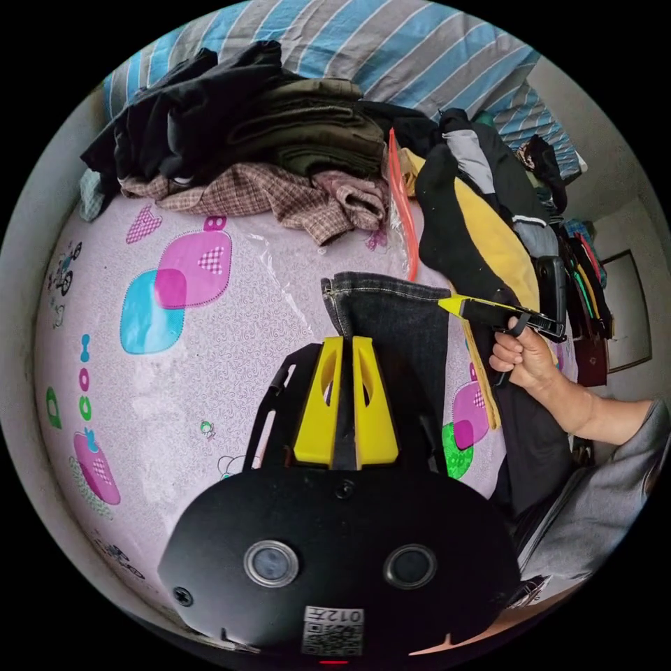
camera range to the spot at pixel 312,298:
26.9 centimeters
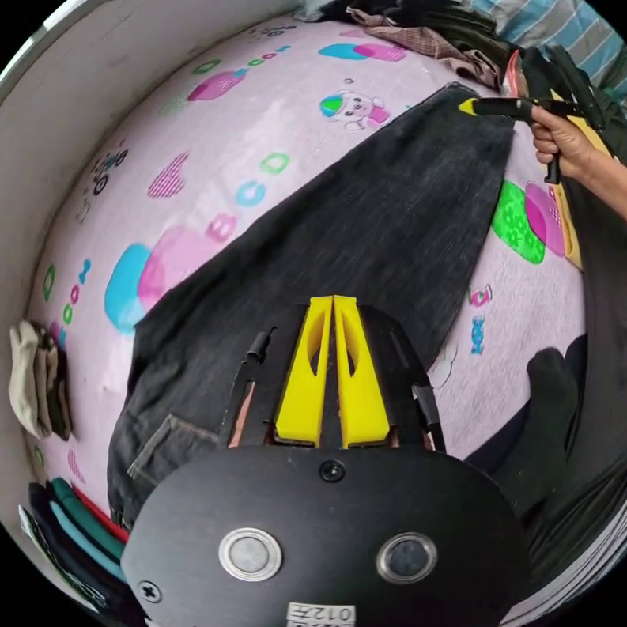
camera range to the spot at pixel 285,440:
6.3 centimeters
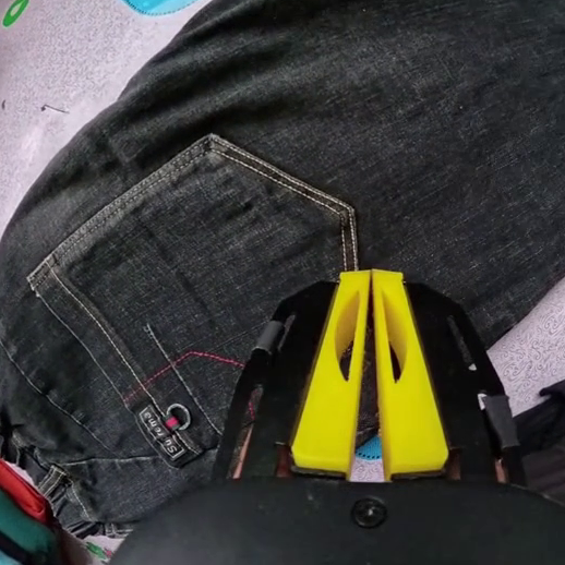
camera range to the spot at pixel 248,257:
17.9 centimeters
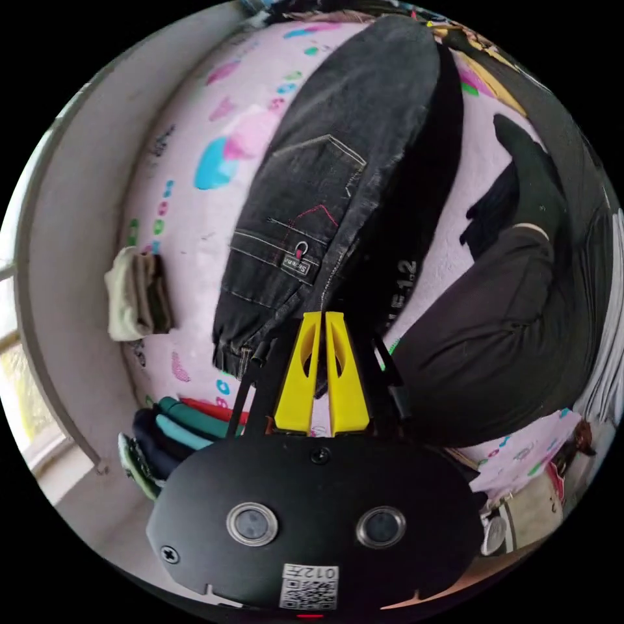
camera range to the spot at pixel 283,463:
4.4 centimeters
